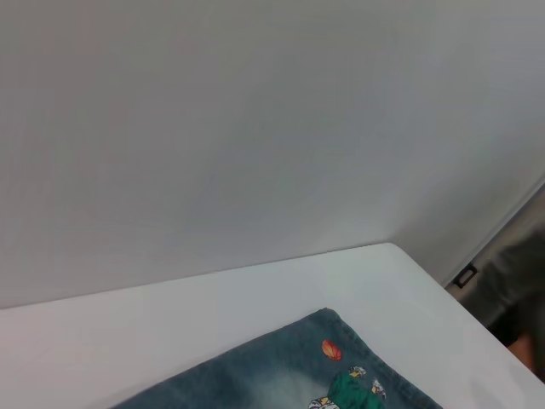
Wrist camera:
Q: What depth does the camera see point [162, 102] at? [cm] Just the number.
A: 36.7
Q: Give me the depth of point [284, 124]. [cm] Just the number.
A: 47.2
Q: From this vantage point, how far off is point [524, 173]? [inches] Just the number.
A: 43.1
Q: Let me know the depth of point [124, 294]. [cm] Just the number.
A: 50.7
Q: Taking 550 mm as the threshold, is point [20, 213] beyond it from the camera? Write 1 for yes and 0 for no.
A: 0
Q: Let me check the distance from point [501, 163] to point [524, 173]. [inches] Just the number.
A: 7.3
